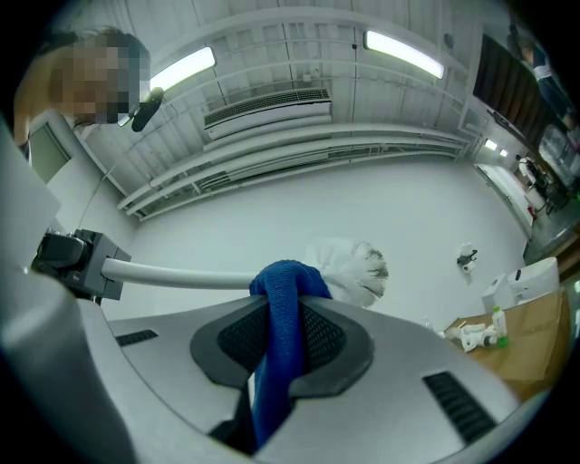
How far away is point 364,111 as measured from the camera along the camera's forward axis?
1.29m

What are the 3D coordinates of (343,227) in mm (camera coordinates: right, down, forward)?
(470, -2, 1119)

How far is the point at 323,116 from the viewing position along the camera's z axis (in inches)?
45.73

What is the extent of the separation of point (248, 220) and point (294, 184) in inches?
26.23

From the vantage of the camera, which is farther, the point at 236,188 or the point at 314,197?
the point at 236,188

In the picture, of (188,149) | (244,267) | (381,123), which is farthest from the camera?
(188,149)

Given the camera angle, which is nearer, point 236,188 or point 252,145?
point 252,145

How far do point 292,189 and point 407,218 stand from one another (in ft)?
3.99

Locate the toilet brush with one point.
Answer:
(180,275)

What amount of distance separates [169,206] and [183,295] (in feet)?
4.83

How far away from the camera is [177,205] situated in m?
1.61

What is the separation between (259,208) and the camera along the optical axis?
54.77 inches

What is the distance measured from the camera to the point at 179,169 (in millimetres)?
1251

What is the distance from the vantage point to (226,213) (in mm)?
1436

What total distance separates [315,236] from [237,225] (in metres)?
0.76

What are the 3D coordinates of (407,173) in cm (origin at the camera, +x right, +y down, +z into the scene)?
(158.9, -72.7, 140.5)

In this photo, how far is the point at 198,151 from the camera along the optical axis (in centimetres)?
145.2

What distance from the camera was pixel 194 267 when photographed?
110.4 centimetres
